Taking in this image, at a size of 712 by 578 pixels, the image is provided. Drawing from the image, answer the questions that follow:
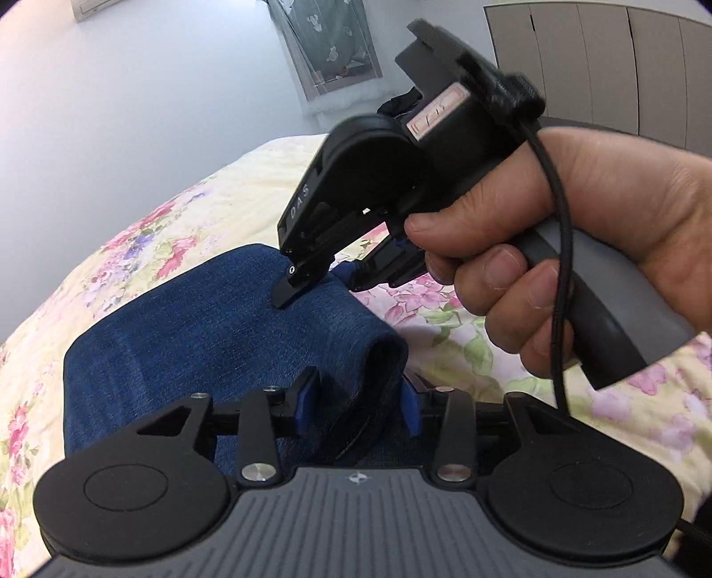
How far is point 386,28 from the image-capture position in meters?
2.291

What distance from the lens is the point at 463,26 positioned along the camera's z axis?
2.271 meters

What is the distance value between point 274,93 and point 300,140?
5.033 ft

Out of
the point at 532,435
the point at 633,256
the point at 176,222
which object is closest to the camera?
the point at 532,435

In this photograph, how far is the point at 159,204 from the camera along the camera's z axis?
1.740 meters

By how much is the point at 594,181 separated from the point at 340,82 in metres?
2.754

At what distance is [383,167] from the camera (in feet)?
0.483

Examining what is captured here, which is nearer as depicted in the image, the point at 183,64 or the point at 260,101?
the point at 183,64

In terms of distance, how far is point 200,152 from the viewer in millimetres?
1807

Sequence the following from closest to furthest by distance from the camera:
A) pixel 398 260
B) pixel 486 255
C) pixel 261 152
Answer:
pixel 486 255 → pixel 398 260 → pixel 261 152

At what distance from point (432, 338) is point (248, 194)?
1.783 feet

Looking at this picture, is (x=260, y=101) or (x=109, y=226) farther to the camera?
(x=260, y=101)

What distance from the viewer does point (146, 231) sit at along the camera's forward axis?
0.728 m

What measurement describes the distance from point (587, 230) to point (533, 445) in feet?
0.276

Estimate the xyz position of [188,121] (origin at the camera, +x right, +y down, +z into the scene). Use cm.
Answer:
(-105.4, -110.0, 168.4)

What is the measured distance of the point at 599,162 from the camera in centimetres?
8.7

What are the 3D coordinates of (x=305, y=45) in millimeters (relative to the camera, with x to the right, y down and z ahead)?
(-395, -1892, 1960)

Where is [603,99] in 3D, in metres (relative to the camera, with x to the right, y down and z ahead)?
(1.948, -1.571, 1.748)

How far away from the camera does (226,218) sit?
565mm

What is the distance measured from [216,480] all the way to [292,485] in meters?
0.016

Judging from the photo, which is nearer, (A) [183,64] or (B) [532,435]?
(B) [532,435]

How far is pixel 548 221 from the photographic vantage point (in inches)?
4.55

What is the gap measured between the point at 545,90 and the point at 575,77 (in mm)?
342
